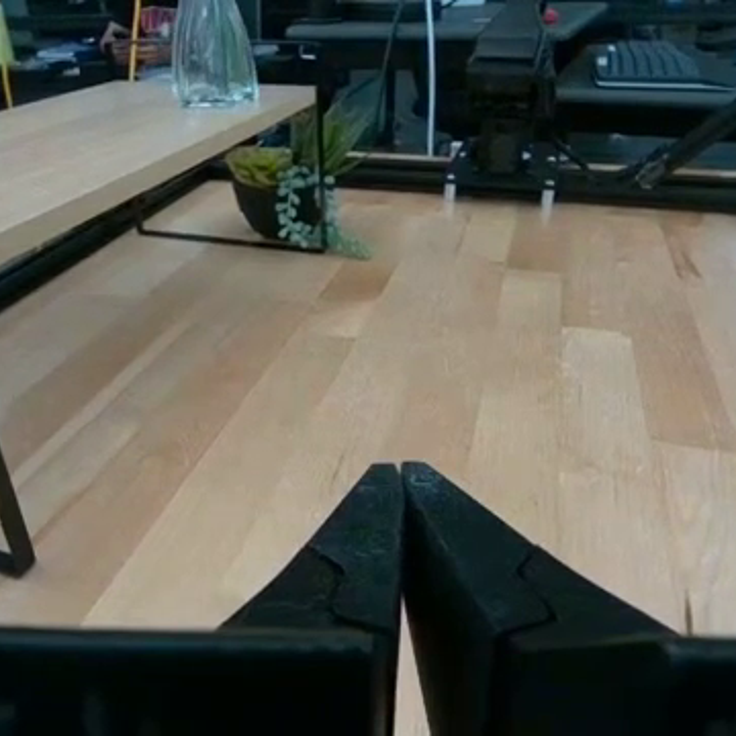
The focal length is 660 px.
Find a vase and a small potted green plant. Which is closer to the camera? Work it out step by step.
Vase: at (215, 80), depth ≈ 46.7 cm
Small potted green plant: at (274, 172), depth ≈ 61.0 cm
Depths: 46.7 < 61.0
Closer: vase
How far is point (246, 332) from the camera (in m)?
0.49
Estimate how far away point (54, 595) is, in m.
0.29
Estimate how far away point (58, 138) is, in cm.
39.8
